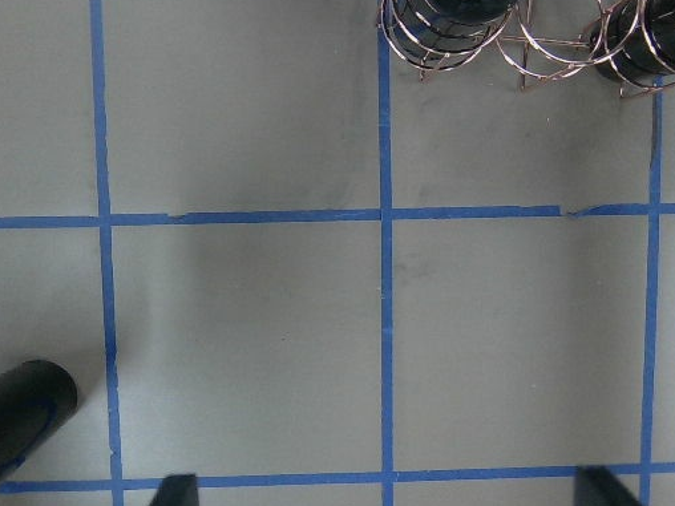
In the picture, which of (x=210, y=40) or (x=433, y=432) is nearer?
(x=210, y=40)

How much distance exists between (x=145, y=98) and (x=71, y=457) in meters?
0.33

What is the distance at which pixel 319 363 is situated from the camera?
21.60 inches

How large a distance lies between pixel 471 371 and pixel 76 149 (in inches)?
15.59

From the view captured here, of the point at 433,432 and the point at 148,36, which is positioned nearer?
the point at 148,36

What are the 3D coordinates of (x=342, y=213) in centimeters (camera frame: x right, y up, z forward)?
(0.4, 3.5, 53.6)

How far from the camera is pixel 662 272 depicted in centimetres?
54.7

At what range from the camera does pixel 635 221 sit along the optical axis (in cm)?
54.2

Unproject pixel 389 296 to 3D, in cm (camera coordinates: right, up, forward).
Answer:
(4.7, -3.9, 54.4)

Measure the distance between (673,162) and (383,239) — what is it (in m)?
0.26

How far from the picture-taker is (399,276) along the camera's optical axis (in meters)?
0.54

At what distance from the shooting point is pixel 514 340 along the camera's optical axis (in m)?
0.55

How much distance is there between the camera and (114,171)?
0.53 meters

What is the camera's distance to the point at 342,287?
542 mm

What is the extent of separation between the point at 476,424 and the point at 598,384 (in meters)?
0.12

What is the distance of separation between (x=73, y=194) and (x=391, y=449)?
1.180ft

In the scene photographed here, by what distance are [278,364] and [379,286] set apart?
4.49 inches

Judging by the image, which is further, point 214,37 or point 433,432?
point 433,432

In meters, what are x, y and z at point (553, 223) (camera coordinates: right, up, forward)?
(0.190, 0.026, 0.541)

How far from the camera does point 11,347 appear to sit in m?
0.54

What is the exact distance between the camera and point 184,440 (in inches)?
21.77
